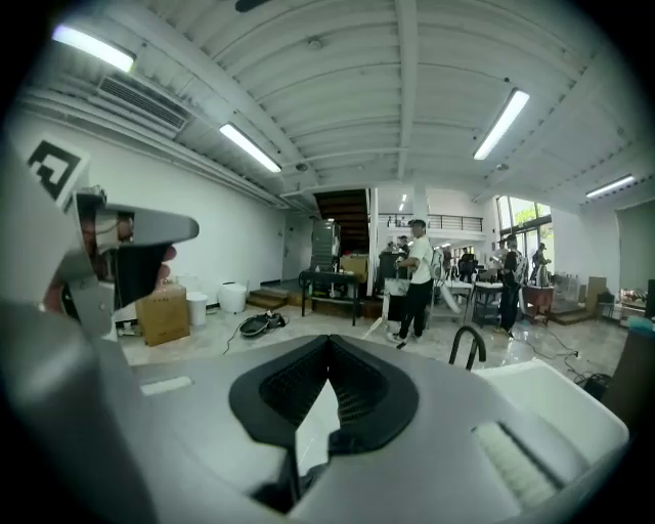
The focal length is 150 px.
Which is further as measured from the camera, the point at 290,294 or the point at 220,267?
the point at 290,294

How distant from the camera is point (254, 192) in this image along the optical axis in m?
2.843

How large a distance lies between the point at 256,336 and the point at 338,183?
9.554 feet

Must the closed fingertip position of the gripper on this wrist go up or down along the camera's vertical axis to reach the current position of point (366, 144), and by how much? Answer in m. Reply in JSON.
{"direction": "up", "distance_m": 1.739}

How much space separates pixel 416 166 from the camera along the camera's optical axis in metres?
2.297

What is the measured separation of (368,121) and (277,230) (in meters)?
3.327

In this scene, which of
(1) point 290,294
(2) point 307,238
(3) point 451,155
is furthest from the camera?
(2) point 307,238

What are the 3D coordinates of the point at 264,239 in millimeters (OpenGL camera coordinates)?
(-1638, 443, -3611)

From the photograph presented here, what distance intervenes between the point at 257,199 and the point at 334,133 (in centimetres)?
227.8

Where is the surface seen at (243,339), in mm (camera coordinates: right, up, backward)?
(-1087, -1006, -1626)

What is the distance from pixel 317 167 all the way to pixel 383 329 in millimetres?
3007

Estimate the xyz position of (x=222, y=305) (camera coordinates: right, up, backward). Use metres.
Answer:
(-1.931, -0.848, -2.354)

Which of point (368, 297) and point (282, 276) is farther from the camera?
point (282, 276)

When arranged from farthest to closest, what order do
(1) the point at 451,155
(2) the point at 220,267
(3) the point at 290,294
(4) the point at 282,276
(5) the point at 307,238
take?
1. (5) the point at 307,238
2. (4) the point at 282,276
3. (3) the point at 290,294
4. (2) the point at 220,267
5. (1) the point at 451,155

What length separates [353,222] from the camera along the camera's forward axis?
3.912m

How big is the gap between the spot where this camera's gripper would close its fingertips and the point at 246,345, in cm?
196.5

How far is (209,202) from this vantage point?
7.291 feet

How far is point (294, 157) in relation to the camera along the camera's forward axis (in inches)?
83.32

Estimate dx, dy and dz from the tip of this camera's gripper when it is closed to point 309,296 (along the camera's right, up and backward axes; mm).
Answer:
(-393, -663, -2703)

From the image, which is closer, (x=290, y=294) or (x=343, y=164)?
(x=343, y=164)

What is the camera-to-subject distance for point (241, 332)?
1.660 meters

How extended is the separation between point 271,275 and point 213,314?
188.2 cm

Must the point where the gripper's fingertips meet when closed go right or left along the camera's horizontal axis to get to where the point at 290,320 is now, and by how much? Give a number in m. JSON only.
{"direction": "left", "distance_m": 0.653}

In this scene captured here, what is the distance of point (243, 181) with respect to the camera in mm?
2423

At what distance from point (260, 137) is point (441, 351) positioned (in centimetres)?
373.7

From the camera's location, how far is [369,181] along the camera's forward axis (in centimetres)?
266.3

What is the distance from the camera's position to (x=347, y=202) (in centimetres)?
345.5
